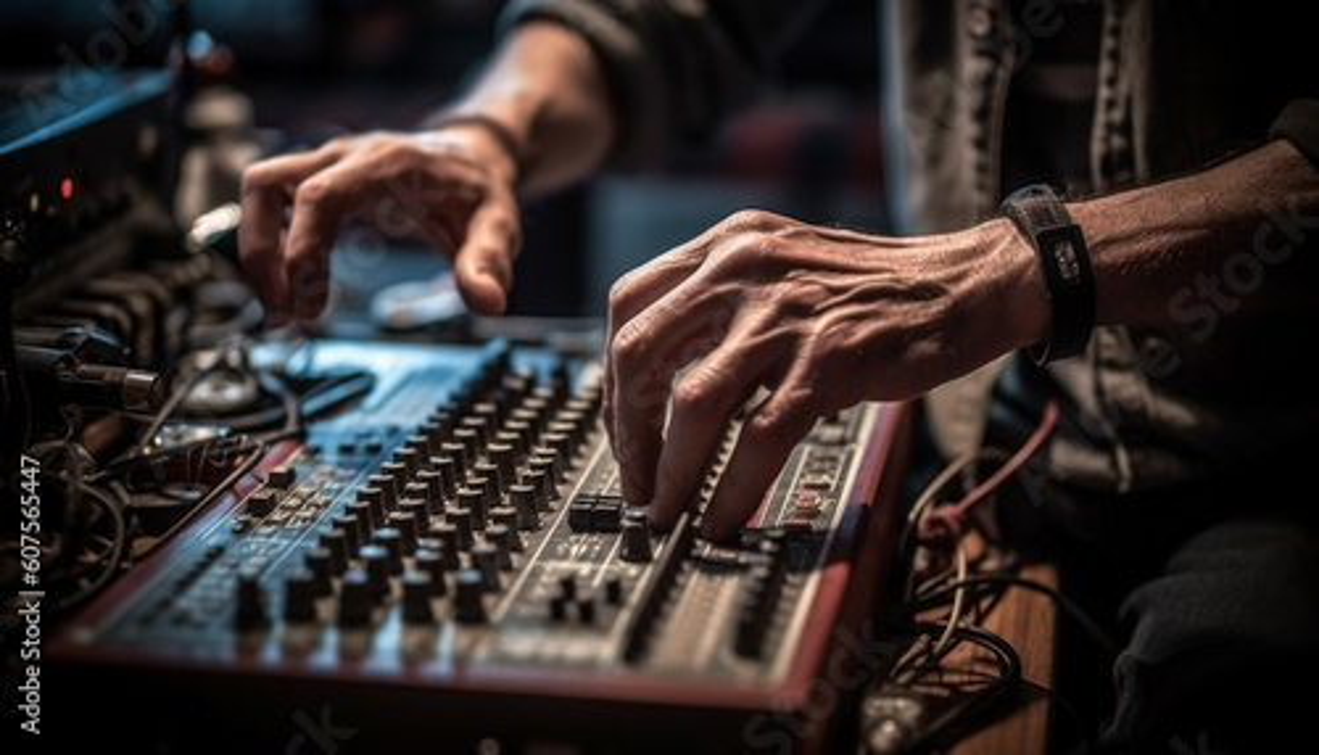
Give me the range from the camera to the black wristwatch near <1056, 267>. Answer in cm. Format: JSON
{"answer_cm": 91.2}
